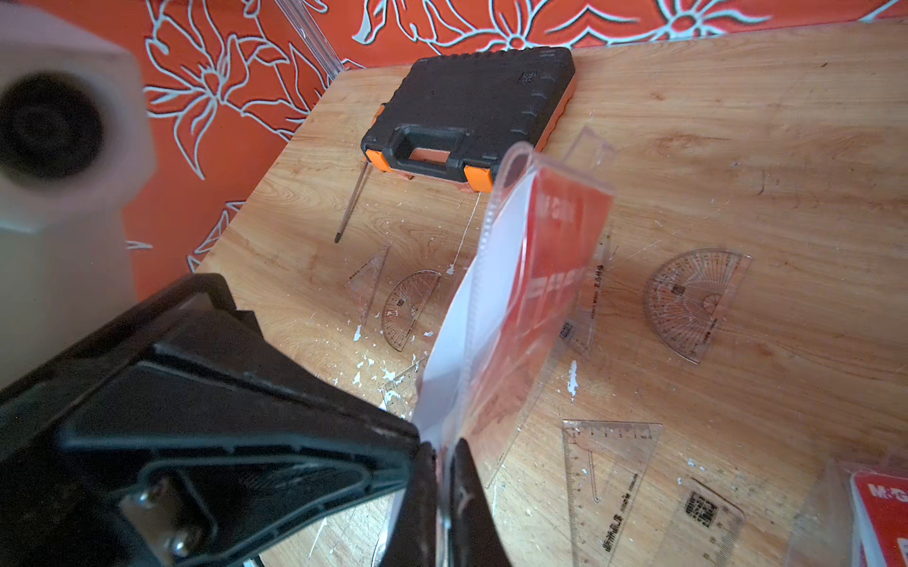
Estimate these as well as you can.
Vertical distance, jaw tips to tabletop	0.206 metres
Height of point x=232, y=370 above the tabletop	0.242 metres
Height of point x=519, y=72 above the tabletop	0.056 metres
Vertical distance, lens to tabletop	0.305 metres
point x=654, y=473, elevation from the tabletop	0.000 metres
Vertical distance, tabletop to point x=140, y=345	0.259 metres
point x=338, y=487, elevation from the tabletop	0.213 metres
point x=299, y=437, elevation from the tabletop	0.233 metres
